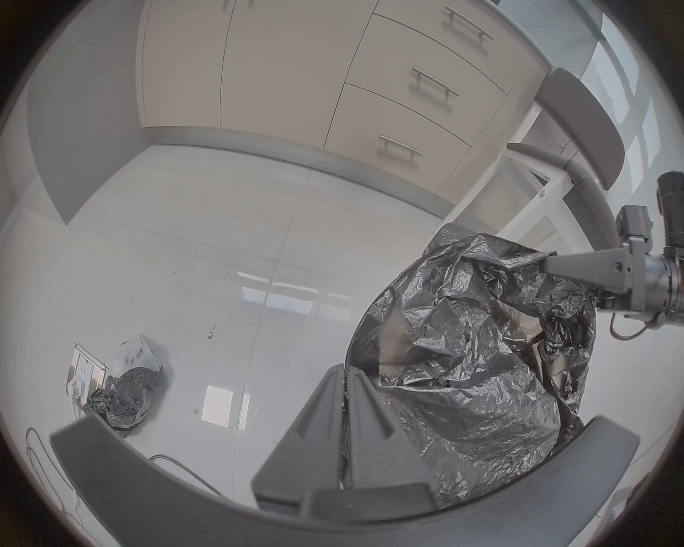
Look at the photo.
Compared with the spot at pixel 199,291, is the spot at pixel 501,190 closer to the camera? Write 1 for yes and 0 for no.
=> 0
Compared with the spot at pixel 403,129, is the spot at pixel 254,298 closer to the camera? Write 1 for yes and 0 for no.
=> 1
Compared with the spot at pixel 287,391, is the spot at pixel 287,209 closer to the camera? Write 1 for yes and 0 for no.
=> 0
